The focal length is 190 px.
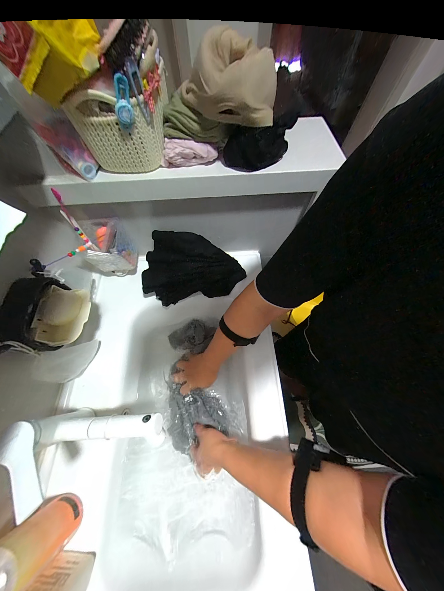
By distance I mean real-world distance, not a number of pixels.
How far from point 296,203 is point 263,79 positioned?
0.216 metres

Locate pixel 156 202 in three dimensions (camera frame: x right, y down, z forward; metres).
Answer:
(-0.134, -0.191, 0.389)

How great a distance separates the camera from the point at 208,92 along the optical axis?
25.8 centimetres

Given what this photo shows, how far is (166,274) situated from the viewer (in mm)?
458

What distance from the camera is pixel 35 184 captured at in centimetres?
34.4

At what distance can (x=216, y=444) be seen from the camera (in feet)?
1.154

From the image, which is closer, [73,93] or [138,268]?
[73,93]

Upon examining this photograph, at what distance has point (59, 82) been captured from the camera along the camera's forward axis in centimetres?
22.7

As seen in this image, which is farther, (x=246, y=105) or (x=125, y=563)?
(x=125, y=563)

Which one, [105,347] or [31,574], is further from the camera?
[105,347]

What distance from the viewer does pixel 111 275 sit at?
54.5 centimetres

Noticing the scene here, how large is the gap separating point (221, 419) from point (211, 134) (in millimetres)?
577

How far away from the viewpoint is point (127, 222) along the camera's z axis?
455mm

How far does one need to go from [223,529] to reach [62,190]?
0.723 meters

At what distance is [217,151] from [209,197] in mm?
76

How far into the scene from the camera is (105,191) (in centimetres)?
36.0

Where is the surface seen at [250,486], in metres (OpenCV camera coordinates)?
(0.043, 0.290, 0.288)

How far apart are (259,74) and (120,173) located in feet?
0.859

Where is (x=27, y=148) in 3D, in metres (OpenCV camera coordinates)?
(-0.309, -0.234, 0.302)

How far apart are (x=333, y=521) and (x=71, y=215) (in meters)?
0.663

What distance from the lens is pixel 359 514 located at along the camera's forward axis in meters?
0.203
